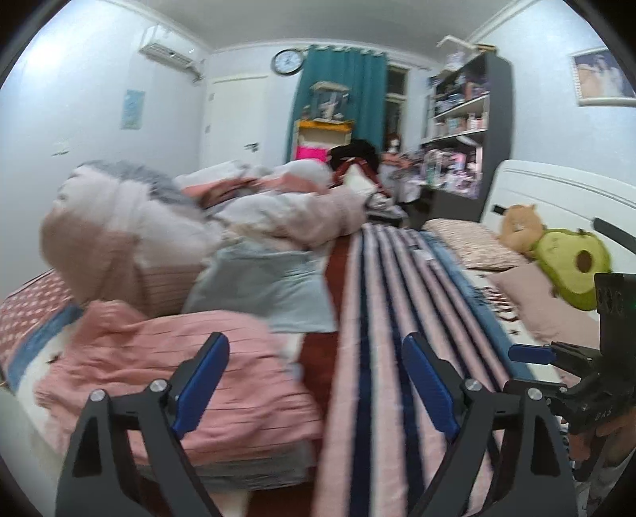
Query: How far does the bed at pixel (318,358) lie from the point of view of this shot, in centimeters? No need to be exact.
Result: 40 centimeters
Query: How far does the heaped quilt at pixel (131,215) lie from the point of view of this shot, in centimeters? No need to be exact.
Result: 33 centimeters
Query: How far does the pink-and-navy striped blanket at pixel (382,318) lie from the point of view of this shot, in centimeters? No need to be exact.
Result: 54 centimeters
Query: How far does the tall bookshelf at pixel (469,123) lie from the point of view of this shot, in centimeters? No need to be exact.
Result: 138 centimeters
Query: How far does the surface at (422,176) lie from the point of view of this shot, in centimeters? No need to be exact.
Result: 238 centimeters
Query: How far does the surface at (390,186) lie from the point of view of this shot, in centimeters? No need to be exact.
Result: 286 centimeters
